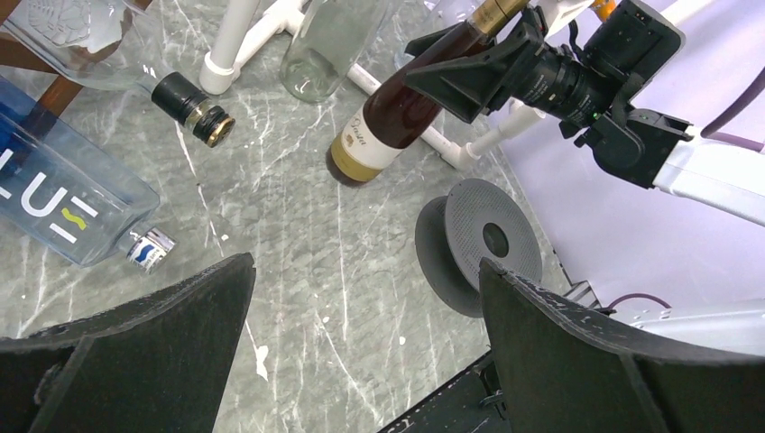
Forward gap along the gripper's axis between gripper tips and the blue-labelled bottle seen at (75, 198)? Tell me briefly.
3.7 in or so.
how far is the hand from the wine bottle seen at (394, 117) at the finger tips
Tell me briefly.
Around 12.2 in, I'd say.
Gripper needs to go left or right to reach the blue-labelled bottle seen at (75, 198)? Tell me briefly.
Left, no doubt.
